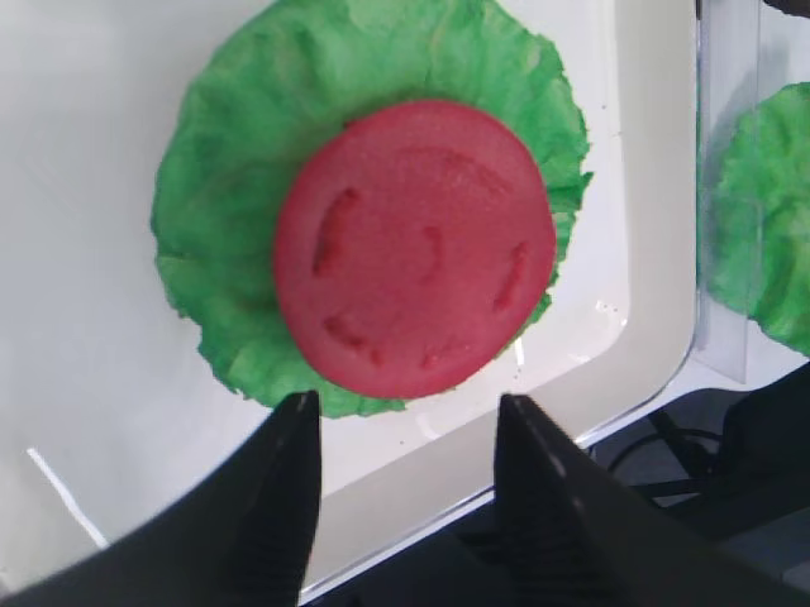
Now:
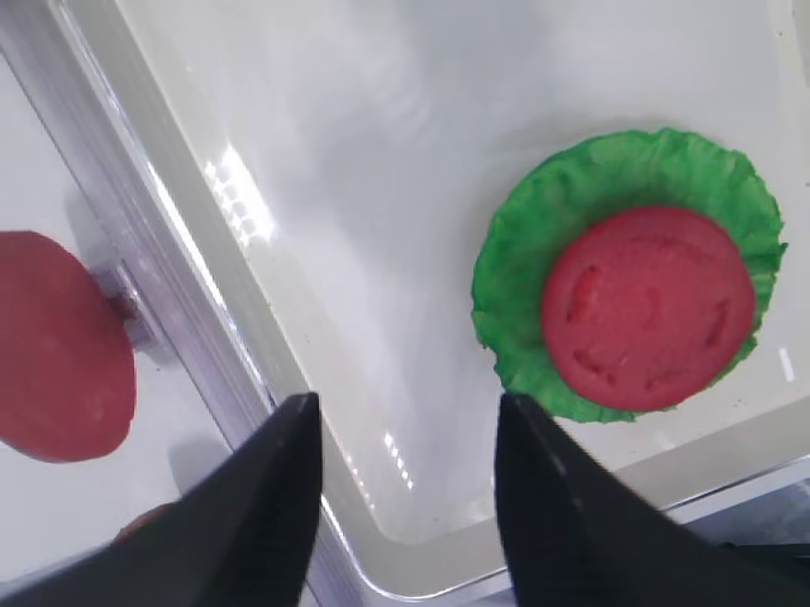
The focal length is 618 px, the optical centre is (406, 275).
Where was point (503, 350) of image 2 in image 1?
[212, 321]
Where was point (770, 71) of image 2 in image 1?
out of view
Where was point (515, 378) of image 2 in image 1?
[236, 363]
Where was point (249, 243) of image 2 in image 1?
out of view
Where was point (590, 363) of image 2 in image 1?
[344, 336]
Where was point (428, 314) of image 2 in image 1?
[86, 264]
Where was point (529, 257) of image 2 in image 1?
[252, 170]
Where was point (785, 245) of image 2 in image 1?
[589, 176]
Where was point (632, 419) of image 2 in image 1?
[401, 407]
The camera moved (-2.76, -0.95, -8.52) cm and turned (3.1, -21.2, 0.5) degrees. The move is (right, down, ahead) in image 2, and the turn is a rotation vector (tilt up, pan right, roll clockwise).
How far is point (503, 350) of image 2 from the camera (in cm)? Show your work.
Match in image 1: (212, 321)
Lens distortion: small
Corrected for the turn = (212, 321) rotated by (-3.1, 21.2, -0.5) degrees = (447, 353)
Disparity in x = 447 - 503 = -56 px
Pixels from centre = 447 - 406 = 41 px
Depth = (focal length · move right - pixels from centre · move ahead) / disparity = (618 · (-2.76) - 41 · (-8.52)) / (-56) = (-1705.68 - (-349.32)) / (-56) = -1356.36 / (-56) = 24.2 cm
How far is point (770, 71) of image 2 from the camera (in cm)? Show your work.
Match in image 1: out of view, so can't triangulate
Estimated depth ≈ 23.9 cm
